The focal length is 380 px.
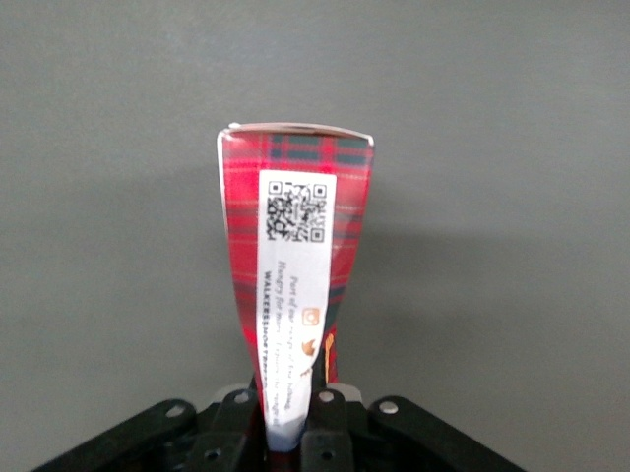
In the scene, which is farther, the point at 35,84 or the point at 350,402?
the point at 35,84

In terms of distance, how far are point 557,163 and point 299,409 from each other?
24.4cm

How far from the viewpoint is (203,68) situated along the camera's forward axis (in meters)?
0.233

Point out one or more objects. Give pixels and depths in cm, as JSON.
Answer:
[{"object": "box", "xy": [295, 227], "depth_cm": 9.6}]

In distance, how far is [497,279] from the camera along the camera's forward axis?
26.9cm

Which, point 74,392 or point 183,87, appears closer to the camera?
point 183,87

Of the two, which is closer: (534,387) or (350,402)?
(350,402)

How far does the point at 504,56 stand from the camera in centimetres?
23.9

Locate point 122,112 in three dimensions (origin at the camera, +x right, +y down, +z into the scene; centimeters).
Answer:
(-12.1, -8.0, 23.6)

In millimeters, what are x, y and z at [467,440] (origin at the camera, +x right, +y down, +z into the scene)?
(37, 50, 95)

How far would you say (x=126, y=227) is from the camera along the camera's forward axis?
0.822ft

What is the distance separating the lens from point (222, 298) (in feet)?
0.863

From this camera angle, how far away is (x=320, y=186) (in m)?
0.095

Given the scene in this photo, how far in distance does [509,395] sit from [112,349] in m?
0.294

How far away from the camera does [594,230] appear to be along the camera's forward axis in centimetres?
26.5

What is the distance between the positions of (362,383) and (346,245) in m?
0.211

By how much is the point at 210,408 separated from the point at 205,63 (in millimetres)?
200

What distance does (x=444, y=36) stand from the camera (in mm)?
236
